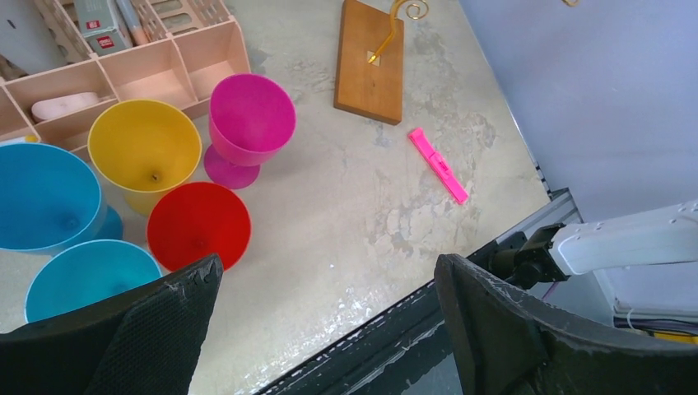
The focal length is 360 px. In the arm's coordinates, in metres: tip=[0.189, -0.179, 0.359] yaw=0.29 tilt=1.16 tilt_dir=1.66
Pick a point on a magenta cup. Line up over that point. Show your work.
Magenta cup: at (253, 111)
Where the gripper would land: (231, 290)
Gap right in the image ~ -0.010 m (measured parallel to the ground, though from here the point appears right of the landing spot)
Gap up in the image ~ 0.191 m
Image right, in the arm's axes = (cos(yaw), sin(yaw)) = (cos(0.29), sin(0.29)) = (0.958, 0.286)
Image up, in the arm's axes = (-sin(yaw), cos(yaw)) = (-0.286, 0.958)
Move = gap right * image right + gap up * image up = -0.010 * (0.958, 0.286) + 0.191 * (-0.286, 0.958) = (-0.064, 0.180) m
Target = tip + move = (0.189, -0.179) + (-0.064, 0.180) = (0.125, 0.001) m
Length of the move = sqrt((-0.064)**2 + 0.180**2) = 0.191 m
Lined up before the move (within 0.02 m)? 0.191 >= 0.02, so no
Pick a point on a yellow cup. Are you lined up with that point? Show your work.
Yellow cup: at (144, 140)
Where the gripper would land: (231, 290)
Gap right in the image ~ -0.109 m
Gap up in the image ~ 0.137 m
Image right, in the arm's axes = (cos(yaw), sin(yaw)) = (cos(0.29), sin(0.29)) = (0.958, 0.286)
Image up, in the arm's axes = (-sin(yaw), cos(yaw)) = (-0.286, 0.958)
Move = gap right * image right + gap up * image up = -0.109 * (0.958, 0.286) + 0.137 * (-0.286, 0.958) = (-0.144, 0.100) m
Target = tip + move = (0.189, -0.179) + (-0.144, 0.100) = (0.045, -0.079) m
Length of the move = sqrt((-0.144)**2 + 0.100**2) = 0.175 m
Lined up (within 0.02 m)? 0.175 >= 0.02, so no
